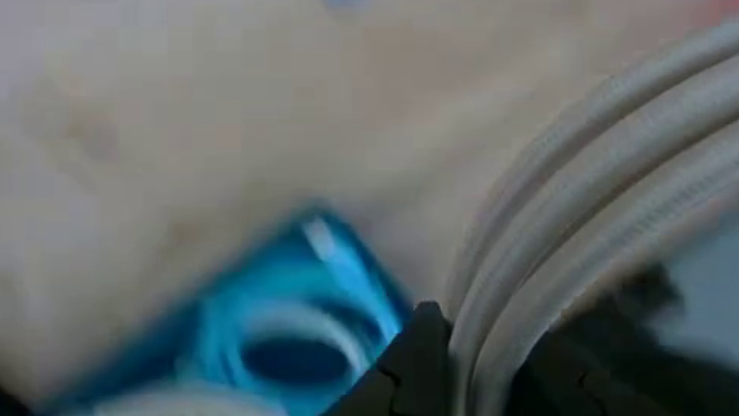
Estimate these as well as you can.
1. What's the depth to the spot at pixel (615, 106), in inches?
2.8in.
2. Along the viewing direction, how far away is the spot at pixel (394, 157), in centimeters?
34.5cm.
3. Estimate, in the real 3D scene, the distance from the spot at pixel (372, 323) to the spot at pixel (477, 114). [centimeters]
16.2cm.
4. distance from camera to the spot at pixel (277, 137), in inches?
12.9in.
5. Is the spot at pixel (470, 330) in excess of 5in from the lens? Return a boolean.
False
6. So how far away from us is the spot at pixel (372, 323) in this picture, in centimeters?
33.5cm.
